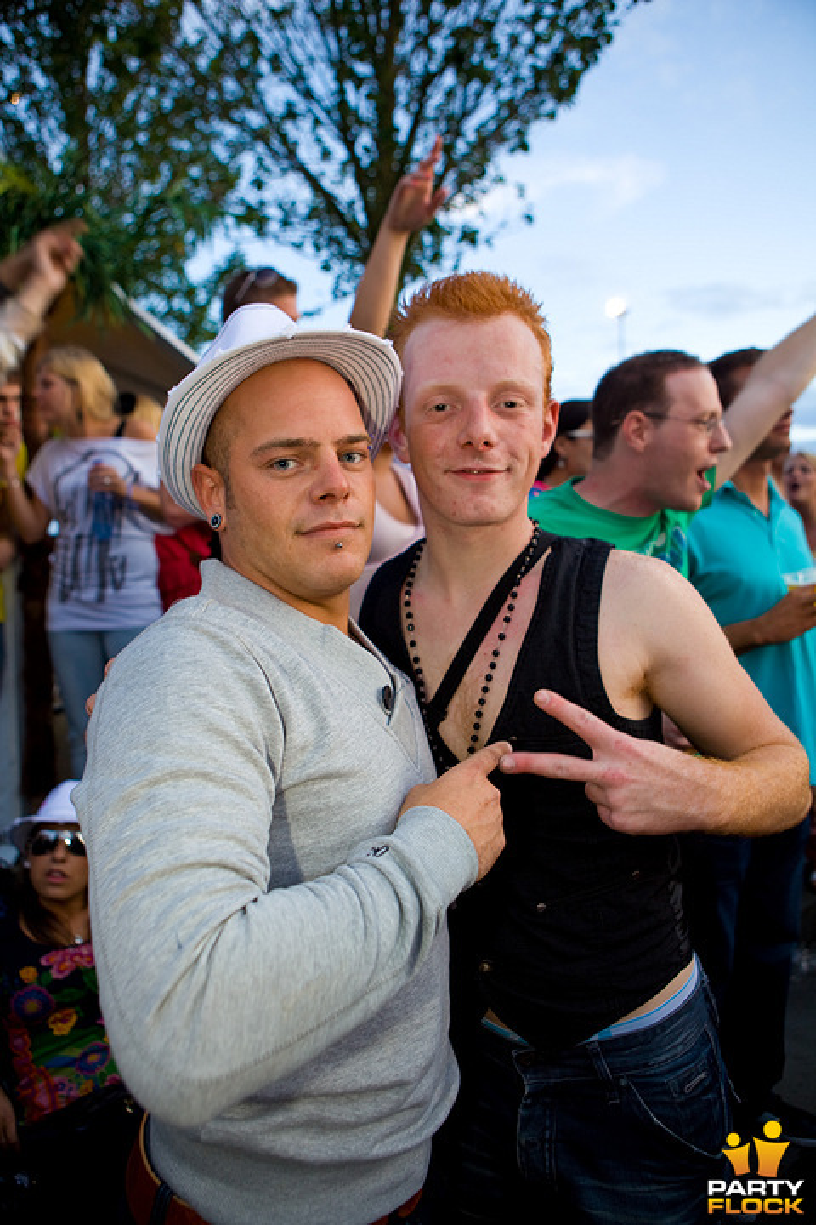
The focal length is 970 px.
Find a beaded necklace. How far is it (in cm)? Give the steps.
Position in the image: (468, 647)
Edge pixels: (434, 757), (534, 523)
Span in the image = sqrt((534 - 434)**2 + (757 - 523)**2) = 254 px
Real span ~ 28.7 cm
Depth = focal length * real span / span in the image = 970 * 28.7 / 254 = 109.6 cm
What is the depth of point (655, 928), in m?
1.064
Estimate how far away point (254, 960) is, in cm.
64.2
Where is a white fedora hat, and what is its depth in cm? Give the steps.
Position in the image: (250, 356)
Edge pixels: (162, 422), (388, 341)
Span in the image = sqrt((388 - 162)**2 + (422 - 341)**2) = 240 px
Real span ~ 23.4 cm
Depth = focal length * real span / span in the image = 970 * 23.4 / 240 = 94.6 cm
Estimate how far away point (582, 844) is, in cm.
104.3
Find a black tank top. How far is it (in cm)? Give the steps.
Position in the image: (555, 853)
Edge pixels: (549, 541), (585, 1036)
Span in the image = sqrt((585 - 549)**2 + (1036 - 541)**2) = 496 px
Real span ~ 53.3 cm
Depth = focal length * real span / span in the image = 970 * 53.3 / 496 = 104.2 cm
